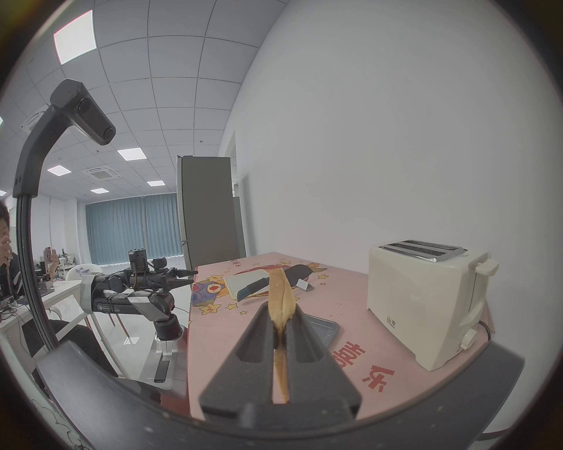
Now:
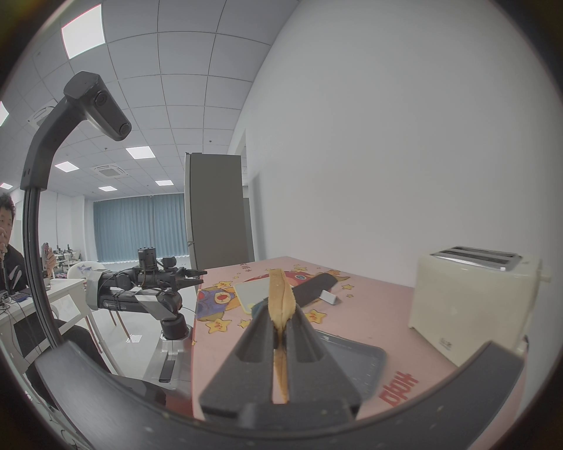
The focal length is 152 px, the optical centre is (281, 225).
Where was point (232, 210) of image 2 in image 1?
[223, 209]
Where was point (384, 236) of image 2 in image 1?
[355, 231]
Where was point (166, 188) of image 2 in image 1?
[158, 188]
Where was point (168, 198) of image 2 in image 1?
[160, 199]
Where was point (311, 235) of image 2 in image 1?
[295, 231]
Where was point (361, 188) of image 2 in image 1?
[335, 189]
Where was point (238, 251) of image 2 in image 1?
[230, 248]
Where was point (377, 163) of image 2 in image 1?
[348, 166]
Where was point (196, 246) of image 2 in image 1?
[190, 245]
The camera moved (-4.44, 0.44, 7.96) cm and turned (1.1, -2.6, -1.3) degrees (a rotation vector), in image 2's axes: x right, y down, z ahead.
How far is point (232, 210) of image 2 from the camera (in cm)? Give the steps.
Match in image 1: (223, 209)
Lens distortion: small
Without the rotation = (223, 209) rotated by (-1.1, 2.6, 1.3) degrees = (231, 211)
Parallax in x = 231 - 232 = -1 px, too small to triangulate
Estimated depth ≈ 131.0 cm
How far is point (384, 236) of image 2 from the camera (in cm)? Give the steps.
Match in image 1: (355, 231)
Lens distortion: too large to triangulate
Estimated depth ≈ 45.6 cm
